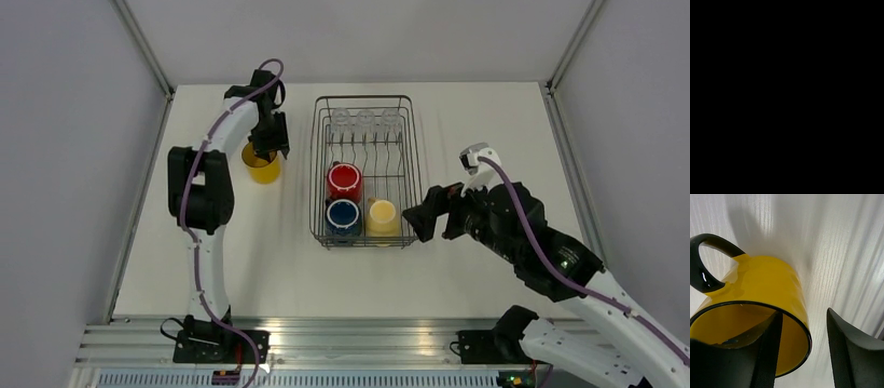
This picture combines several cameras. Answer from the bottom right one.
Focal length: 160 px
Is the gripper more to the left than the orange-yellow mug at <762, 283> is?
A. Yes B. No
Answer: B
